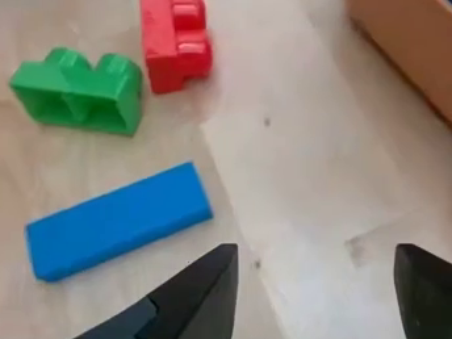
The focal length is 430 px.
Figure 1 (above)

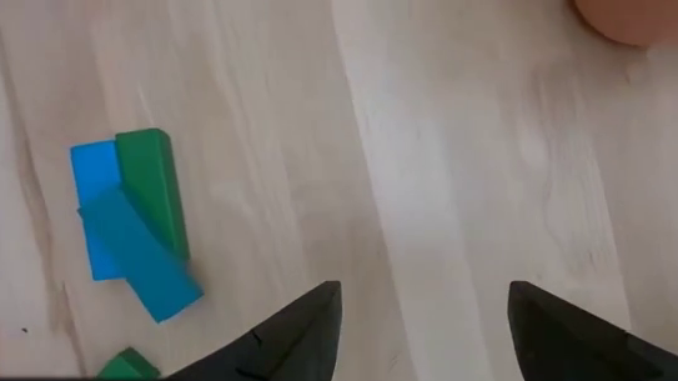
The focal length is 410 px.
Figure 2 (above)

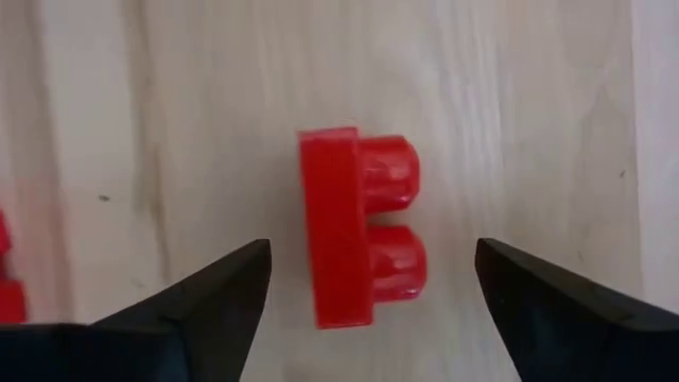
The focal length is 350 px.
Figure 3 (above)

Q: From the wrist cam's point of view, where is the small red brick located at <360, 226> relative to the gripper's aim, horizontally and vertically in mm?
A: left by 5 mm, up by 9 mm
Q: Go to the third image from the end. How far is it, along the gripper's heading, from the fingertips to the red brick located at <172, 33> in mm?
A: 159 mm
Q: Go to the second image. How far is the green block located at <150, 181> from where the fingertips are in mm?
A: 183 mm
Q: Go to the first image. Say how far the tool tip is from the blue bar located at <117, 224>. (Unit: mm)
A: 136 mm
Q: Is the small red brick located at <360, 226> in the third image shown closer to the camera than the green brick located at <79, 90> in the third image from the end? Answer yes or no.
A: yes
